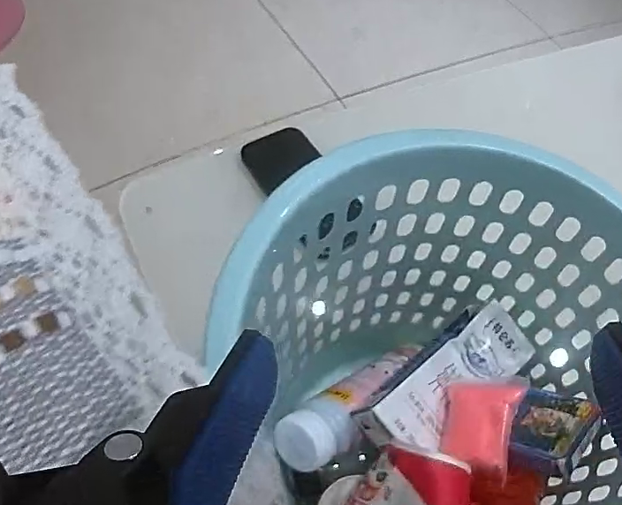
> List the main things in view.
Basket, bottle, boxes, packets, black phone-like object, knitted fabric, gripper fingers
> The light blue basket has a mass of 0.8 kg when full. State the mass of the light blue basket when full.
0.8 kg
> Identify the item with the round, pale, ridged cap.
It is a plastic bottle lying on its side.
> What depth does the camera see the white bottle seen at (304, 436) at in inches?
~13.0 inches
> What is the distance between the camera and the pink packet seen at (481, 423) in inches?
~12.0 inches
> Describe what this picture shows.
A gripper is held over a light blue perforated basket containing a bottle, boxes and colourful packets, with patterned fabric to the left and a tiled floor behind.
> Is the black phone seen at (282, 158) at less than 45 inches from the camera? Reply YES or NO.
YES
